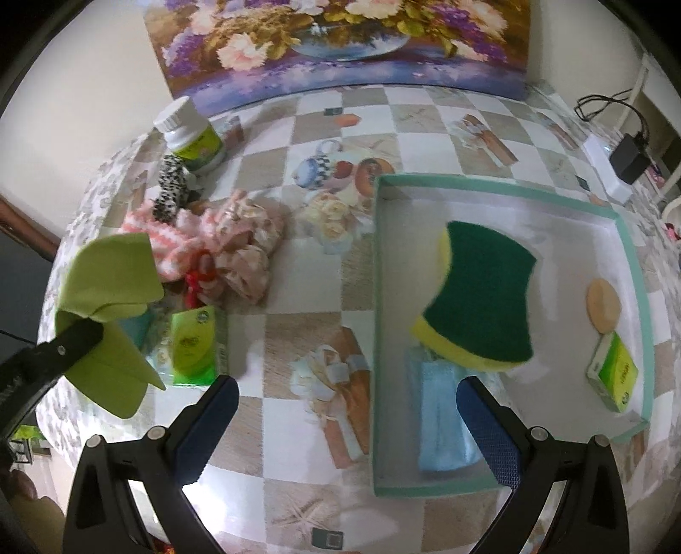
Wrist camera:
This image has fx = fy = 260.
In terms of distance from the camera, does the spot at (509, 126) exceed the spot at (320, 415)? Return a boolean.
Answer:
true
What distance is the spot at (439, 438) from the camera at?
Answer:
140 millimetres
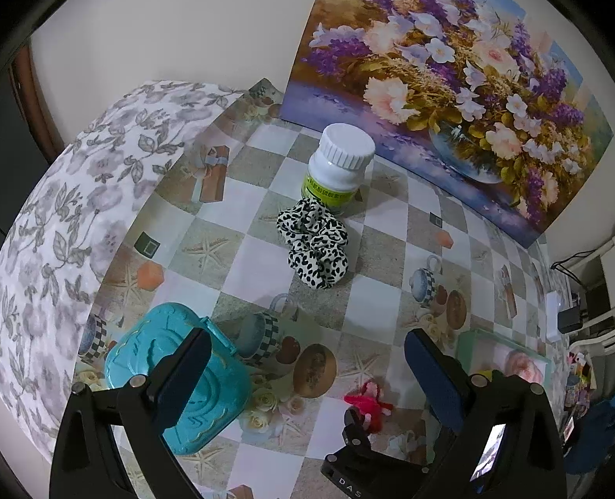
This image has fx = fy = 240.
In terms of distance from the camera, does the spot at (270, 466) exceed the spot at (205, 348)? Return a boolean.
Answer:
true
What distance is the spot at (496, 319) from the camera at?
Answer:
271 millimetres
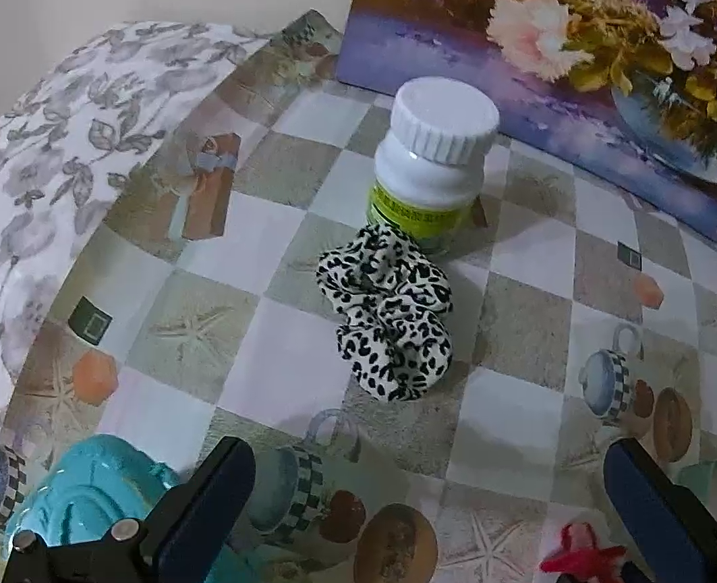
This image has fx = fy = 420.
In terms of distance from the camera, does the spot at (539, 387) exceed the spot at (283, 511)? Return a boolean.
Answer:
true
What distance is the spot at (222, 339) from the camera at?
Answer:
217 millimetres
